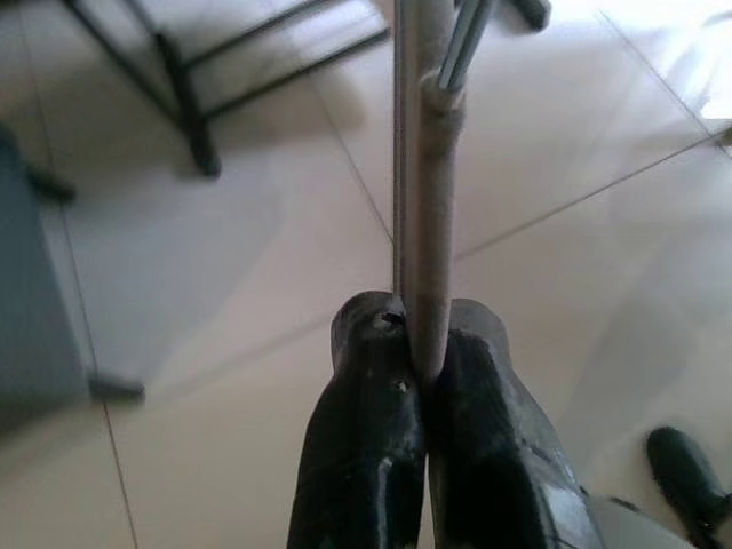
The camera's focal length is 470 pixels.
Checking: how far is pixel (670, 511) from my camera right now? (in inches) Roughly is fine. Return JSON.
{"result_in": 23}
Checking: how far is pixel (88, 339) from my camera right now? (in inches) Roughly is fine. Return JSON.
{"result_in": 30}
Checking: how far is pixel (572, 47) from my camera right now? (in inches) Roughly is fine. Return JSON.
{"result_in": 33}
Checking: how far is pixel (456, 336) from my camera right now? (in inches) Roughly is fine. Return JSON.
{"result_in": 3}
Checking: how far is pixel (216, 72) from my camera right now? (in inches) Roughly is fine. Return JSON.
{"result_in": 35}
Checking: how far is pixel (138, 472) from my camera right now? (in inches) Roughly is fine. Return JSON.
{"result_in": 27}
